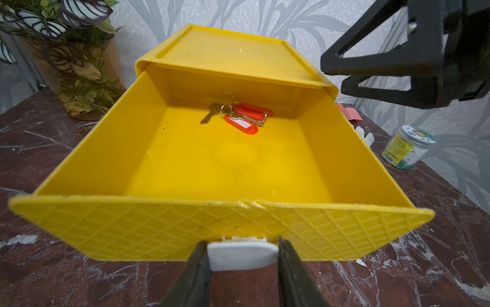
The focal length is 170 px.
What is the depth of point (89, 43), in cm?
35.1
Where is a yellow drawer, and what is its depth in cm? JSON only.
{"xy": [225, 164], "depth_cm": 17.0}
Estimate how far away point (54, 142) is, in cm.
36.2
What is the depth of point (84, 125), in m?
0.41
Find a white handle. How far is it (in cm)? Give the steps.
Position in the image: (243, 255)
Endpoints: (207, 255), (278, 251)
Size in the image = √((278 - 207)² + (255 - 251)²) = 71 px
Real size ≈ 3.4 cm
Depth = focal length · real size / size in the image = 170 · 3.4 / 71 = 8.1 cm
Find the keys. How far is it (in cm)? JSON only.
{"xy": [239, 115], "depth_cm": 21.6}
